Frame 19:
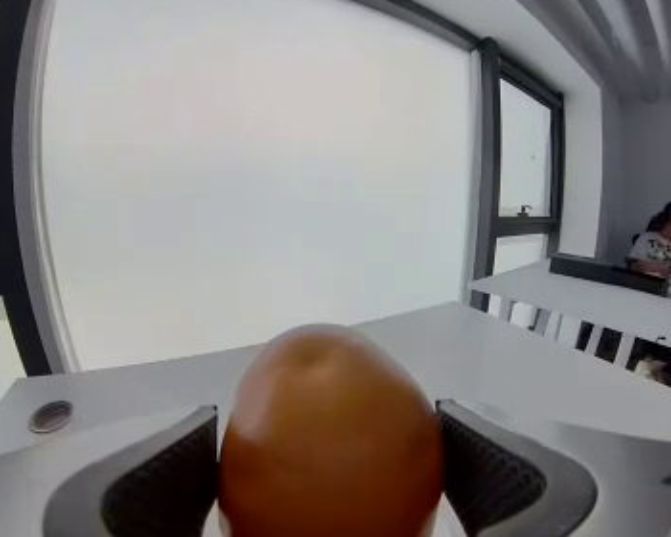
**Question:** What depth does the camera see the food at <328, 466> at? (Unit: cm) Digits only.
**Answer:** 7.3

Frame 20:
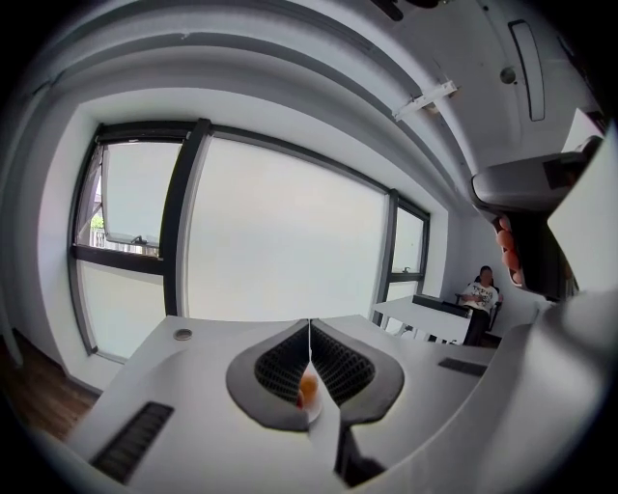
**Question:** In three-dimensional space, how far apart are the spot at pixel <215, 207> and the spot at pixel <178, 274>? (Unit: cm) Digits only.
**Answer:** 42.3

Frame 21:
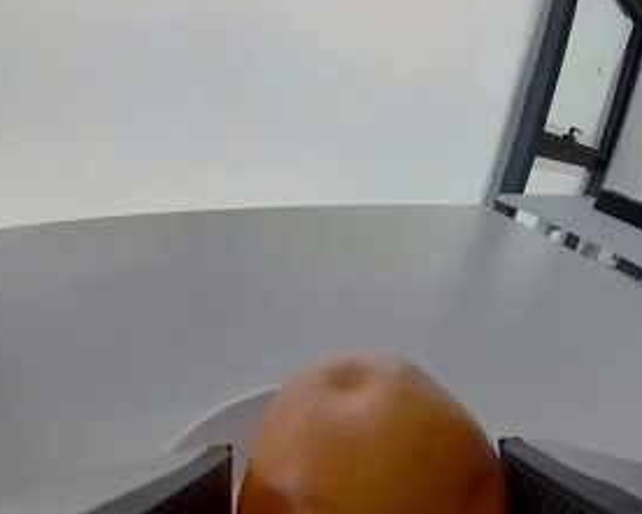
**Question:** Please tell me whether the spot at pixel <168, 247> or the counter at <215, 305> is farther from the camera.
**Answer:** spot at pixel <168, 247>

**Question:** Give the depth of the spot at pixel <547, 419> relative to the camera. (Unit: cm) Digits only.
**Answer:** 18.5

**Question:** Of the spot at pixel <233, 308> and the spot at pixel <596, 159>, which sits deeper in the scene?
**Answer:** spot at pixel <596, 159>

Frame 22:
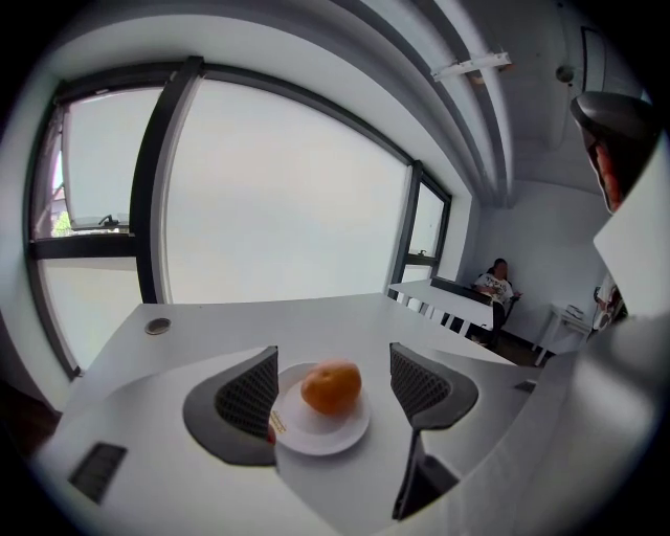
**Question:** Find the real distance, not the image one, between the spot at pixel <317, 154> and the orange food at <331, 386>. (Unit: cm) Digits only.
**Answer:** 97.5

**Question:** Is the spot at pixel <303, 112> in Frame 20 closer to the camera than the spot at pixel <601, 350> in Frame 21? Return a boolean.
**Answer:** false

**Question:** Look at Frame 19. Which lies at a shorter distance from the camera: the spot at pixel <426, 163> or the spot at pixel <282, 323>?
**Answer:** spot at pixel <282, 323>

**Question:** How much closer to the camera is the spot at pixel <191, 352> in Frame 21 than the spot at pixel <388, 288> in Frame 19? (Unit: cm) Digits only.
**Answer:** 89.1

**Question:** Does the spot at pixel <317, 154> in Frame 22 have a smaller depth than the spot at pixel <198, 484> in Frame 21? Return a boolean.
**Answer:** false

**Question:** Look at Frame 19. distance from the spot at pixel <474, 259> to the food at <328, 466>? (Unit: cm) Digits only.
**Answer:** 140.8

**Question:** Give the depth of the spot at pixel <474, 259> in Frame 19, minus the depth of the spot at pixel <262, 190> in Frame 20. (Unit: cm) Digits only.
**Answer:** 46.3

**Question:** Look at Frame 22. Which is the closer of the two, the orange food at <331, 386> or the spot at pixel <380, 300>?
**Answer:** orange food at <331, 386>

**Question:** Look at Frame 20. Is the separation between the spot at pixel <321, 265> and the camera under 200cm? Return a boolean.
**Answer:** true

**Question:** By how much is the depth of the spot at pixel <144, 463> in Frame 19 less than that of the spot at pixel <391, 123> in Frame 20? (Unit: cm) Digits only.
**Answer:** 66.5

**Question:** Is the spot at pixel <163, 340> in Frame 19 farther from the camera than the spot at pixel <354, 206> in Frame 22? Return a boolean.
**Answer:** false

